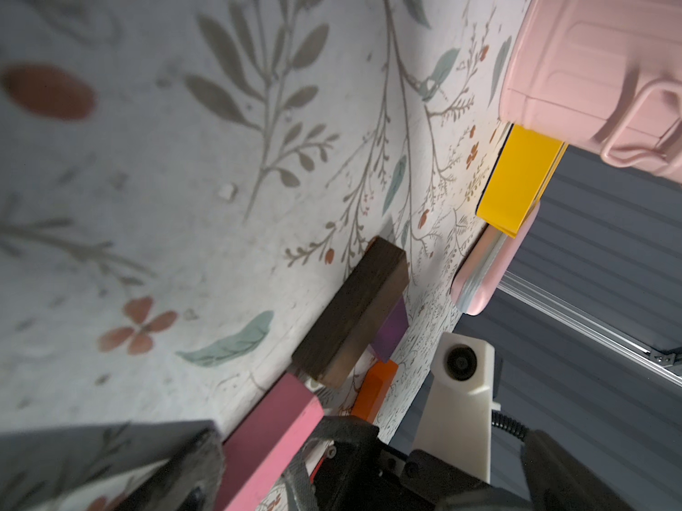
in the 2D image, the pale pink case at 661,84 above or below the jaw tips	above
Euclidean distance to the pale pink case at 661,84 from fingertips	0.19 m
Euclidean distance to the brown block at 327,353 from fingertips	0.03 m
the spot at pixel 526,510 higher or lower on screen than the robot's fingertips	lower
